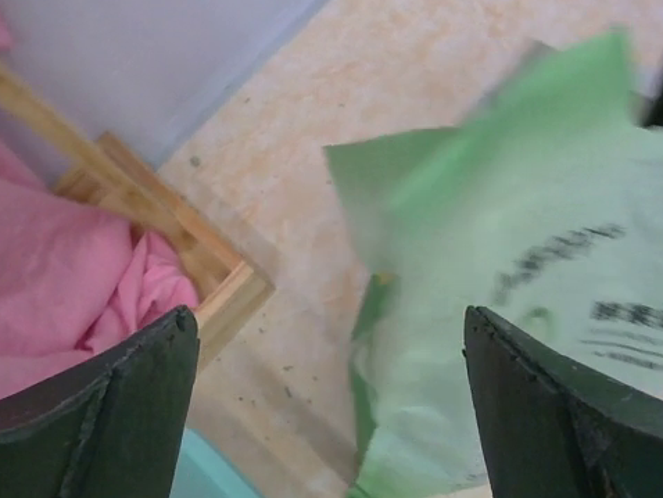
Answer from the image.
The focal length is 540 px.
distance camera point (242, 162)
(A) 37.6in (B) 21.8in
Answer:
B
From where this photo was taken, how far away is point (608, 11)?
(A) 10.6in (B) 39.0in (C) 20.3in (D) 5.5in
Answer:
C
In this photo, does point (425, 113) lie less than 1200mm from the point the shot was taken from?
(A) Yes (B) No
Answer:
A
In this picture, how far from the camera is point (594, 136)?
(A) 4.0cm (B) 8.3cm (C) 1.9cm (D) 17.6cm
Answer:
D
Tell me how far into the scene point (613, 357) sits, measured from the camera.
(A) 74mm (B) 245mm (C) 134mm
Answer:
B
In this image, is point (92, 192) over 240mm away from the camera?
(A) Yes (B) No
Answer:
A
